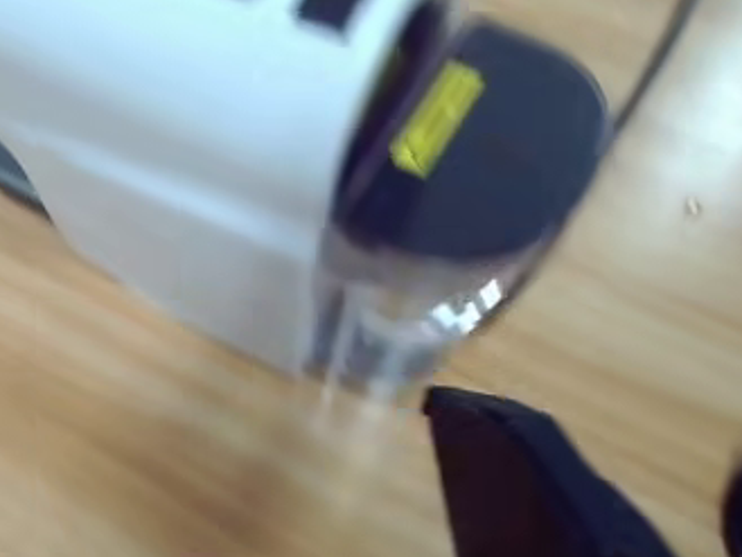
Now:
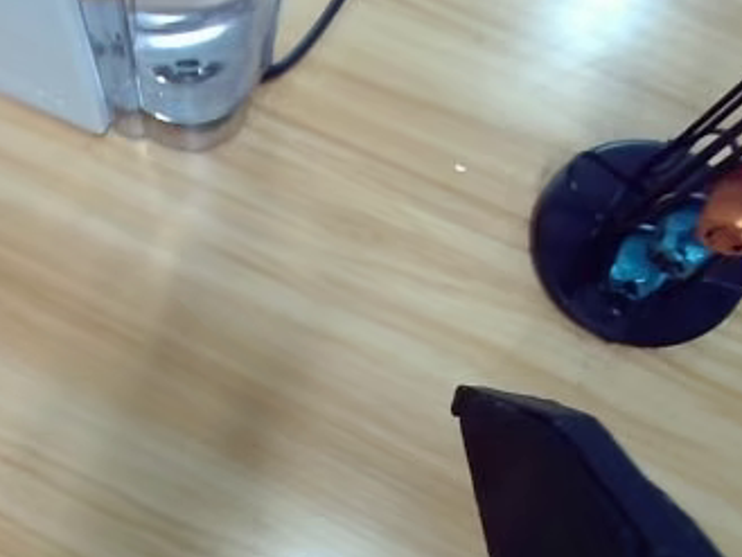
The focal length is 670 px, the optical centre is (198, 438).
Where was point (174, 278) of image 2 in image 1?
[357, 522]
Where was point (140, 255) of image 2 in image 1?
[325, 496]
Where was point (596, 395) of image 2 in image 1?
out of view
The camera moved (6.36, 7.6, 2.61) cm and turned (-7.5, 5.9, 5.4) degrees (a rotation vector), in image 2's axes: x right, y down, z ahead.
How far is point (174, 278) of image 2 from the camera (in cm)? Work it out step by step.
Same point in image 1: (357, 522)
Lens distortion: small
Without the rotation = (357, 522) rotated by (7.5, -5.9, -5.4) degrees = (288, 421)
Shift in y = 421 - 278 = 143 px
Pixels from centre = 421 - 438 = -17 px
Depth = (focal length * move down - pixels from centre * move ahead) / shift = (670 * 7.6 - (-17) * 2.61) / 143 = (5092 - (-44.37)) / 143 = 5136.37 / 143 = 35.9 cm
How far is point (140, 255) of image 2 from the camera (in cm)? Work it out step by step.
Same point in image 1: (325, 496)
Lens distortion: small
Without the rotation = (325, 496) rotated by (7.5, -5.9, -5.4) degrees = (255, 399)
Shift in y = 399 - 255 = 144 px
Pixels from centre = 399 - 438 = -39 px
Depth = (focal length * move down - pixels from centre * move ahead) / shift = (670 * 7.6 - (-39) * 2.61) / 144 = (5092 - (-101.79)) / 144 = 5193.79 / 144 = 36.1 cm
